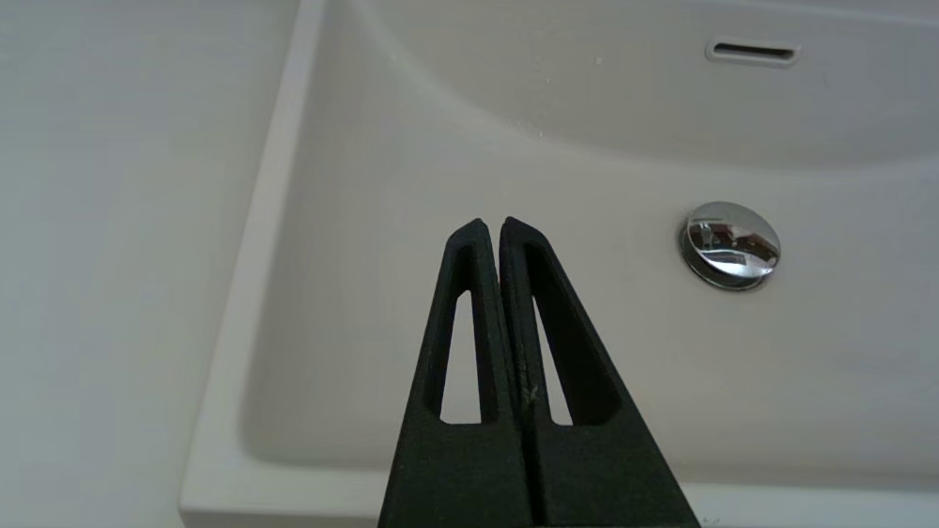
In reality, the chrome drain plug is 7 cm wide.
